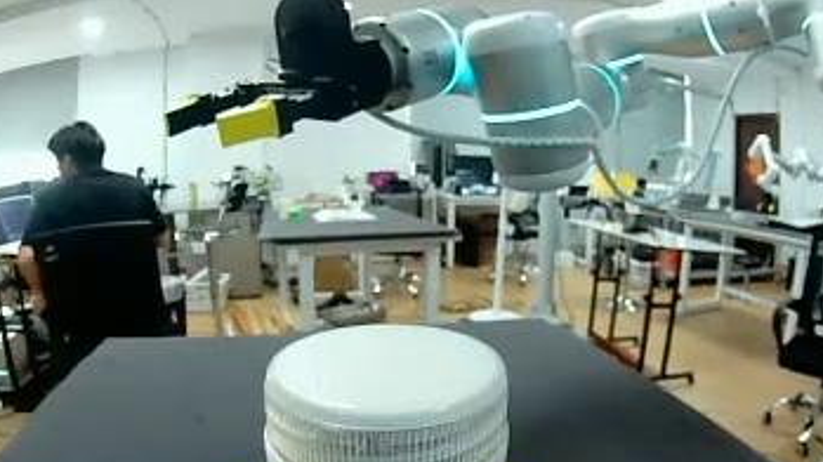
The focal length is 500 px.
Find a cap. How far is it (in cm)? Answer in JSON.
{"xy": [385, 413], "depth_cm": 7.6}
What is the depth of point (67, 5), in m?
2.72
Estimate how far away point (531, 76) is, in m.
0.42
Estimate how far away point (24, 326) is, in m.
2.28
